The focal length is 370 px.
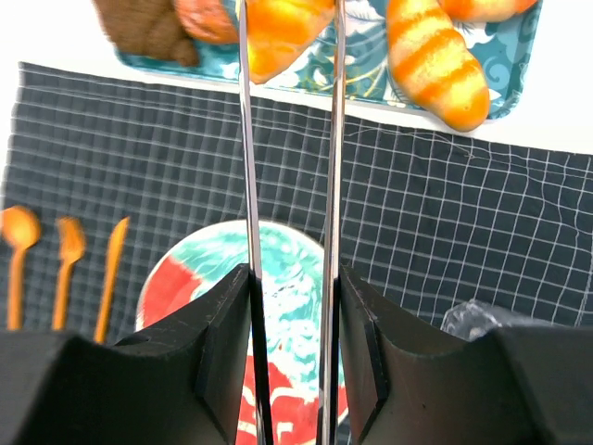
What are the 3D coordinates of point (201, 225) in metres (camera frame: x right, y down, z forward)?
(-0.090, 0.005, 0.359)

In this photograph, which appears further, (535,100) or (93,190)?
(93,190)

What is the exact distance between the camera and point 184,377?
62 mm

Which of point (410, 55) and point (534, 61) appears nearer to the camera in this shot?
point (410, 55)

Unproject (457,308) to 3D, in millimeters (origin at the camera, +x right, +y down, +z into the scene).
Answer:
(143, 76, 317)

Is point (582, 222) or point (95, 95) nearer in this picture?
point (582, 222)

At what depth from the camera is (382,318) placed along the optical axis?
8.7 centimetres

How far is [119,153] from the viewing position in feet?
1.21

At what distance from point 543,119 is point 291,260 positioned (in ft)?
0.82

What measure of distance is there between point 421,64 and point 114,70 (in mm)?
294

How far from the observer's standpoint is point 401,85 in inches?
11.80

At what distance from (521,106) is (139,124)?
35.4cm

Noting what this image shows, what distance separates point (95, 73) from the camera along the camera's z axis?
0.37 metres

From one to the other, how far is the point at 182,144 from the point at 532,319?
0.36 meters

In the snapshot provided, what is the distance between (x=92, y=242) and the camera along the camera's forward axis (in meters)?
0.38

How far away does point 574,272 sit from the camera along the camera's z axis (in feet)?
1.00

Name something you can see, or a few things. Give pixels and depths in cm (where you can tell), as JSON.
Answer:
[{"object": "plate", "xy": [171, 287], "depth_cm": 34.7}, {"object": "bread", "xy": [278, 28]}, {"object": "tray", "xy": [371, 88], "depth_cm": 32.7}]

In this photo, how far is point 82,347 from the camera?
3.9 centimetres
